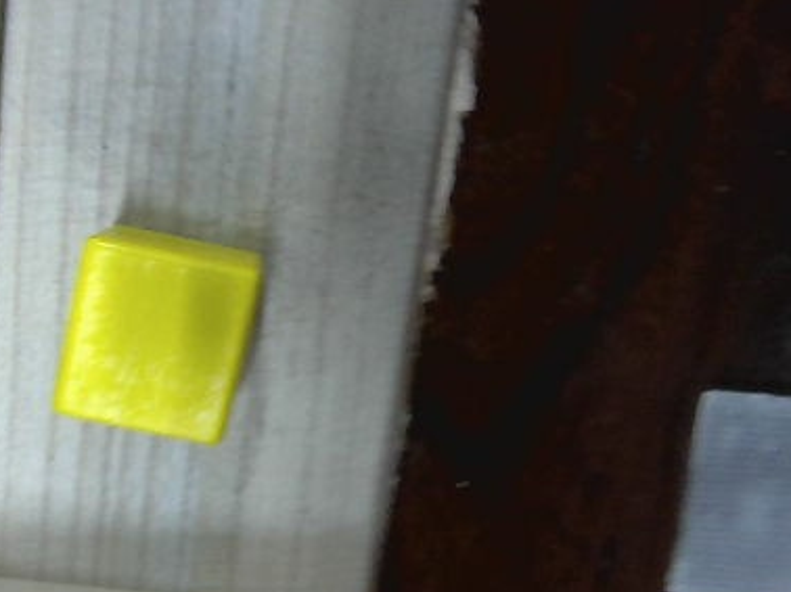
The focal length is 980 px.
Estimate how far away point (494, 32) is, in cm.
20.8
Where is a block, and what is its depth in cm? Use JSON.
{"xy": [164, 304], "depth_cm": 25.9}
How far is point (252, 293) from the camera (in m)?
0.261
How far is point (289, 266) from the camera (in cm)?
30.3
